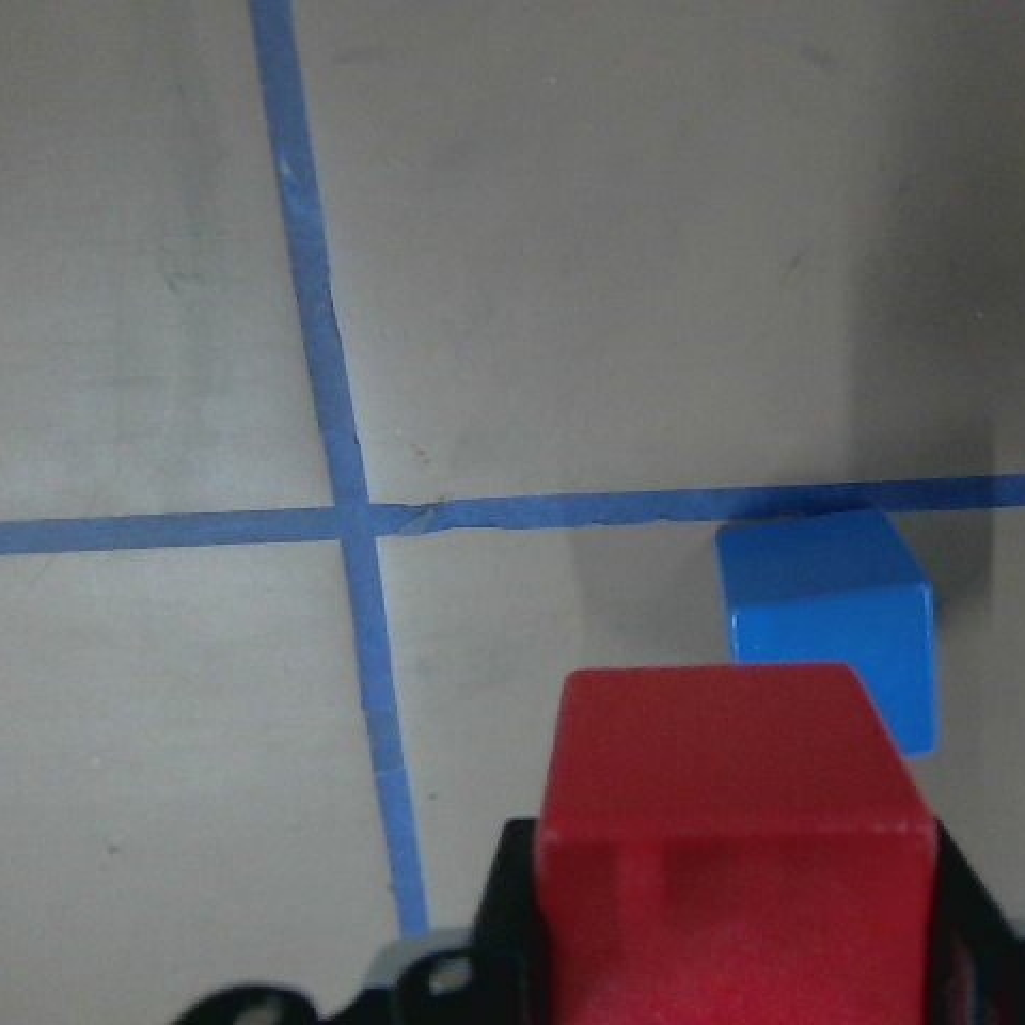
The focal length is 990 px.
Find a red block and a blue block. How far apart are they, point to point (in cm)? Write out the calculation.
Red block: pixel (735, 853), depth ≈ 12.0 cm
Blue block: pixel (821, 588), depth ≈ 24.1 cm
Difference across the image ≈ 3.9 cm
Depth difference = 24.1 - 12.0 = 12.1 cm
Total distance = √(difference across the image² + depth difference²) = √(3.9² + 12.1²) = 12.7 cm
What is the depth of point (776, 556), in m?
0.261
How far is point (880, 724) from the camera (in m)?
0.144
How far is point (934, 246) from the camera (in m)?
0.256
